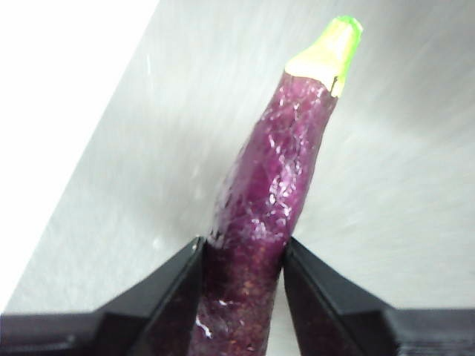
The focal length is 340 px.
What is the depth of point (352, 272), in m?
0.337
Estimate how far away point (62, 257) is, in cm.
49.7
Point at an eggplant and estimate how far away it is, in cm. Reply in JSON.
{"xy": [261, 199], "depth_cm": 10.8}
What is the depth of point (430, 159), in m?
0.330
